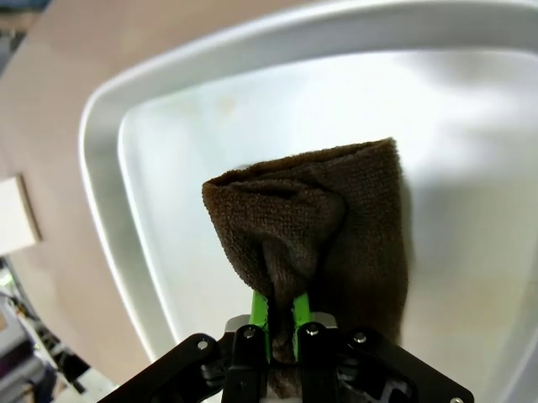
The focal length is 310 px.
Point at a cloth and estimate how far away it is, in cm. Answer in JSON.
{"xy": [328, 211], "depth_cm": 11.4}
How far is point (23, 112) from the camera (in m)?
0.284
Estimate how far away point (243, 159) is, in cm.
15.2
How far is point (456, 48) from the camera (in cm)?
8.7
